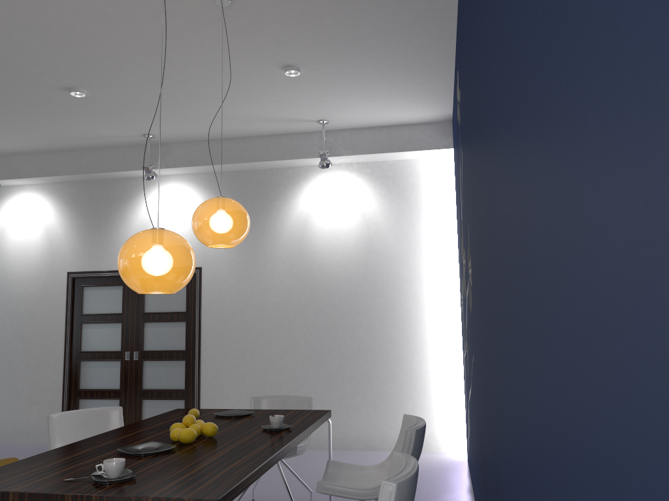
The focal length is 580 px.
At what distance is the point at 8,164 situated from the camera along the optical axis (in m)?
7.15

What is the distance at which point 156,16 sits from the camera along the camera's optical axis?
401 centimetres

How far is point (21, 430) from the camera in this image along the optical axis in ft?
23.0

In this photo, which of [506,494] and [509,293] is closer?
[509,293]

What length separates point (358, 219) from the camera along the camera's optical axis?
21.6 ft

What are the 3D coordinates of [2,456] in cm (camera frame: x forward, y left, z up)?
(630, 361, -224)

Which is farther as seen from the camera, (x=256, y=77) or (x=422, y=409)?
(x=422, y=409)

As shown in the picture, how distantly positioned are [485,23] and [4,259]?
717 centimetres

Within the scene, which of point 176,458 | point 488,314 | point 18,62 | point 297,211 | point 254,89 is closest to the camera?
point 488,314

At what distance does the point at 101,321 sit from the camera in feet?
23.0

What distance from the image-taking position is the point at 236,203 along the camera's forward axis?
11.6 feet

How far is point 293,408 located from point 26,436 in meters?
4.27

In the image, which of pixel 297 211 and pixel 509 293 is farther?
pixel 297 211

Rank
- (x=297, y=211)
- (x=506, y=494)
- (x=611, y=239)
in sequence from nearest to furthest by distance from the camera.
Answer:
(x=611, y=239) < (x=506, y=494) < (x=297, y=211)

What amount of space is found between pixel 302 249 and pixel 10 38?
349 cm

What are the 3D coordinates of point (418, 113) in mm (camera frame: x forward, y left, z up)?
(5966, -864, 1409)

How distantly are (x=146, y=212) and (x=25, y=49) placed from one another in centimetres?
284

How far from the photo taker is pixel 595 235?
2.33 feet

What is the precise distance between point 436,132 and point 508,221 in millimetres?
4830

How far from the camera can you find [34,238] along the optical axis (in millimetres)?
7300

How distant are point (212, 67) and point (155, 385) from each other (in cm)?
385

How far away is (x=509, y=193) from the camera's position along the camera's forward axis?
153 centimetres

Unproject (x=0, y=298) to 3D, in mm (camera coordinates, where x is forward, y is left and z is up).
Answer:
(7287, 4195, -604)
